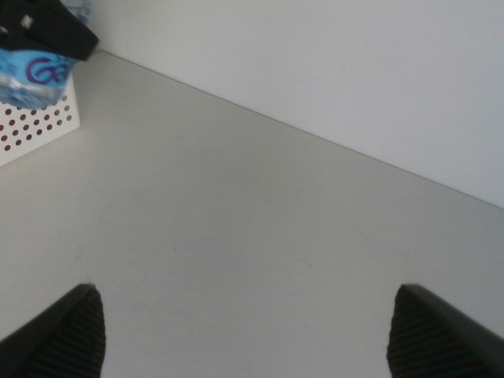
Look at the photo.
Operator: Required end-effector translation to the bottle @ (22, 77)? Answer in a sentence.
Robot: The move is 0.154 m left, 0.027 m up and 0.250 m forward.
